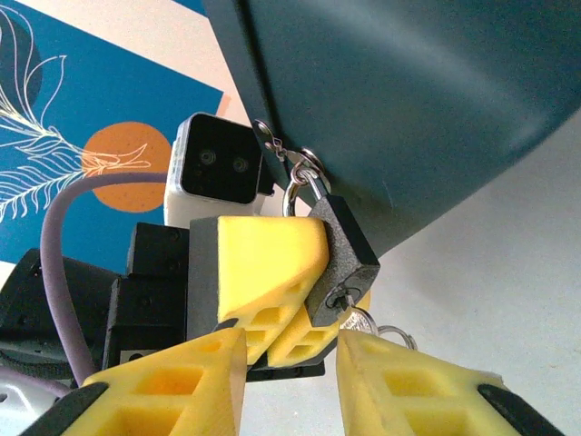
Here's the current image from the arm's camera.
Prompt: With respect to the camera, is the dark painted tin at (408, 109) moved farther or closer when it's brought to the key at (363, 320)?
Response: Farther

Prompt: The padlock at (345, 259) is where the dark painted tin at (408, 109) needs to go. Does it have to move closer to the camera or farther from the camera?
Response: Farther

Prompt: Considering only vertical motion in the image, which direction moves the gripper away from the dark painted tin at (408, 109)?
Response: Down

Prompt: Please indicate whether the robot's gripper is to the left or right of the key at (363, 320) in the image.
Response: Left

